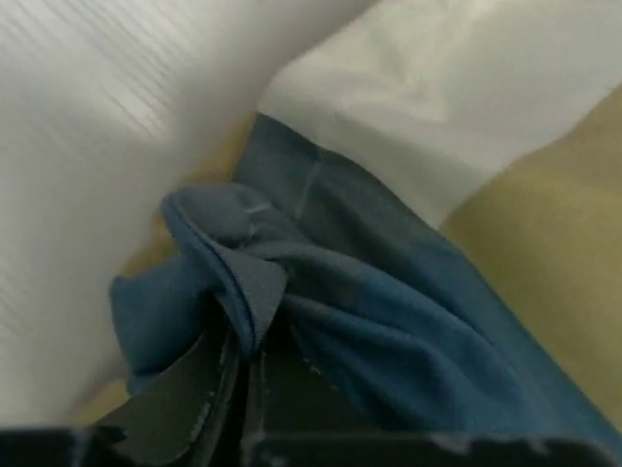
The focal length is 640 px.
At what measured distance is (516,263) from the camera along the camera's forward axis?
7.49 inches

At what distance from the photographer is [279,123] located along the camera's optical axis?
207 millimetres

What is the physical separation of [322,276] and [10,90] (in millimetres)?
119

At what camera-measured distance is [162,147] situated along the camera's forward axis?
21.7 centimetres

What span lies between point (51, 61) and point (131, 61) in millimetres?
25

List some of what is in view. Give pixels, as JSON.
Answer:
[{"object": "pillowcase", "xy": [250, 270]}]

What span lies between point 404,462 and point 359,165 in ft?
0.557

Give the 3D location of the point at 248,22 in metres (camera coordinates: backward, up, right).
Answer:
(-0.219, 0.072, -0.021)

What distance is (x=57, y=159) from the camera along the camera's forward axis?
20.6cm

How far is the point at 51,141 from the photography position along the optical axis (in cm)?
20.4

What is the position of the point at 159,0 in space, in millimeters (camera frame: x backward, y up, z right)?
(-207, 76, -50)

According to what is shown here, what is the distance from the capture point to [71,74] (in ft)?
0.663

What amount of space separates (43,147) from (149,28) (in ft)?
0.171

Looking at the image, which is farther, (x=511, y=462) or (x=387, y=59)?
(x=387, y=59)

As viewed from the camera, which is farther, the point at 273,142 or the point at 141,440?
the point at 273,142

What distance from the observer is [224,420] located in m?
0.080

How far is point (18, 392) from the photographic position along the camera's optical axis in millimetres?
216
